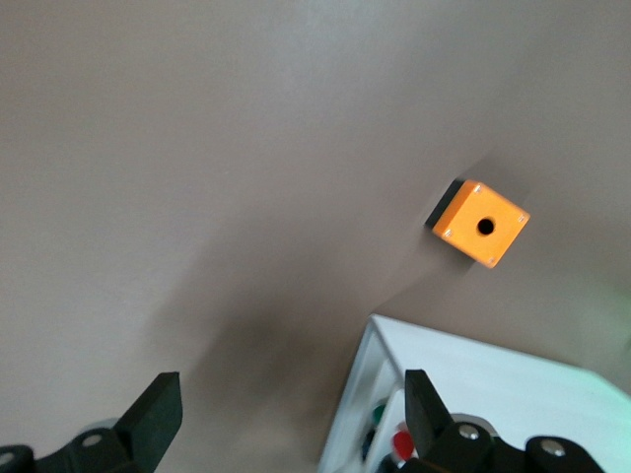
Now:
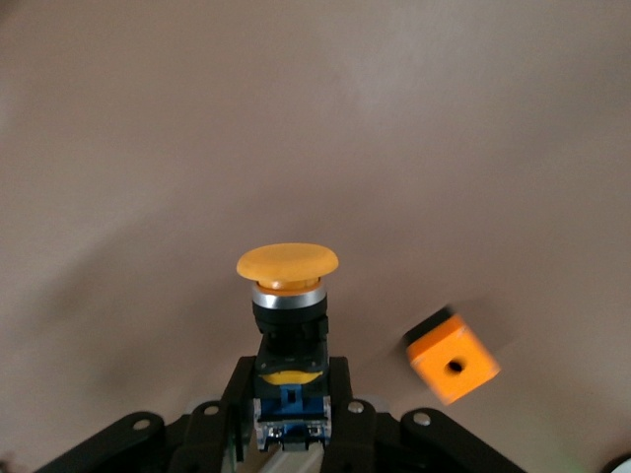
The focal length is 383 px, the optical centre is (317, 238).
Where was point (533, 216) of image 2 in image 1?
[504, 54]
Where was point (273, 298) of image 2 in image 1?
moved
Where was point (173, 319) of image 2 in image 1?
[194, 298]
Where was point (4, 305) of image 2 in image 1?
[22, 350]
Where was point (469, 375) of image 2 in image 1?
[503, 230]
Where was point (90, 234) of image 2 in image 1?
[79, 241]
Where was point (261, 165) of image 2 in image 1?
[222, 103]
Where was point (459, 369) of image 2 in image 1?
[491, 228]
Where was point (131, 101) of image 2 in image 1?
[69, 87]
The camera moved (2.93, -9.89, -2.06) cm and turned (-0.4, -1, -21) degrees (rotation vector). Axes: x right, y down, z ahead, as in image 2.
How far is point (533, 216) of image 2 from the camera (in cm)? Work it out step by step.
Match in image 1: (504, 54)
Lens distortion: small
With the camera's turn undone = (504, 54) rotated by (0.4, 1, 21) degrees = (568, 130)
Parallax in y = 130 - 216 = -86 px
Pixels from centre = 130 - 238 = -108 px
Depth = (focal length * move down - pixels from centre * move ahead) / parallax = (383 * (-9.89) - (-108) * (-2.06)) / (-86) = (-3787.87 - 222.48) / (-86) = -4010.35 / (-86) = 46.6 cm
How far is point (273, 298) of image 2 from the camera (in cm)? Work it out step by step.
Match in image 1: it moved, so can't triangulate
Estimated depth: about 13.6 cm
